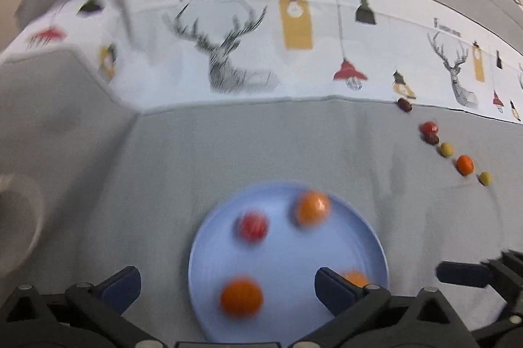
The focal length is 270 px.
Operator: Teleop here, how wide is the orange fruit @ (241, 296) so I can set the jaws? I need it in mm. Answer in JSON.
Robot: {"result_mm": 38}
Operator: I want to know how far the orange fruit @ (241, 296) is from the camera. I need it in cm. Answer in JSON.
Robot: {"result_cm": 22.3}
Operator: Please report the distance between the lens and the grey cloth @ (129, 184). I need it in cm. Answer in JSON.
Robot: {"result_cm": 31.5}
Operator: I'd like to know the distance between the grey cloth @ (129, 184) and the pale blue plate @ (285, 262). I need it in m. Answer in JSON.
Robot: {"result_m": 0.205}
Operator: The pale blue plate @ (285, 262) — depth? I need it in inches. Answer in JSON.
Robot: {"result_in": 10.6}
